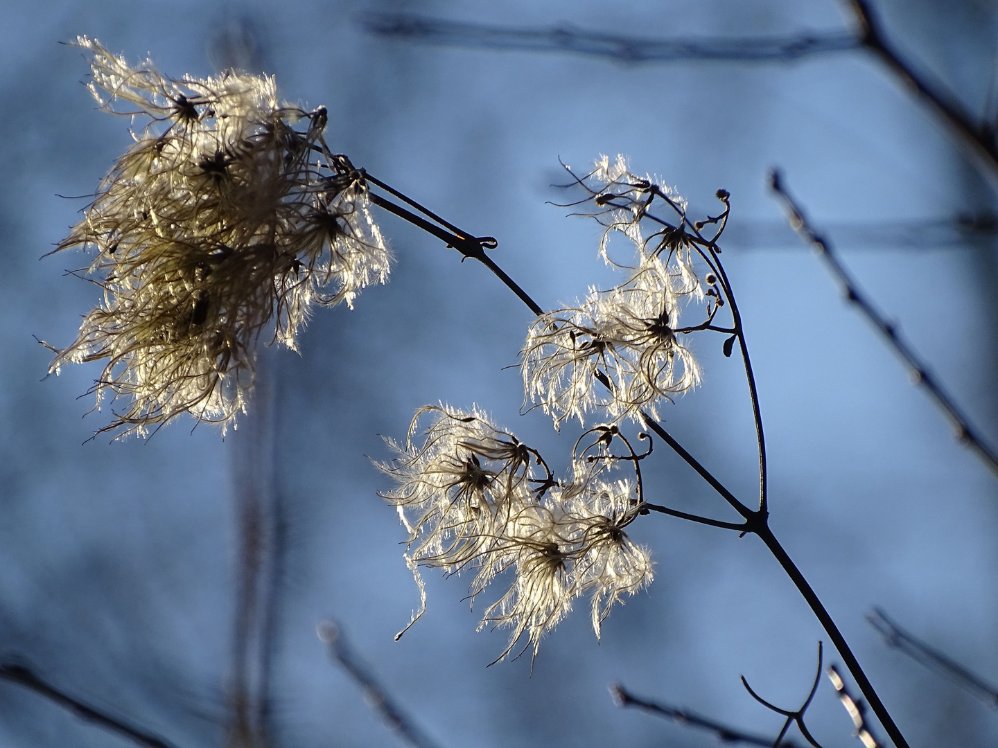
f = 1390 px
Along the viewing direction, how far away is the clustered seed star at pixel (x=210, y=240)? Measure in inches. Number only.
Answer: 12.7
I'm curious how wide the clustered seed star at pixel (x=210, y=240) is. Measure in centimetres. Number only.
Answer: 7.3
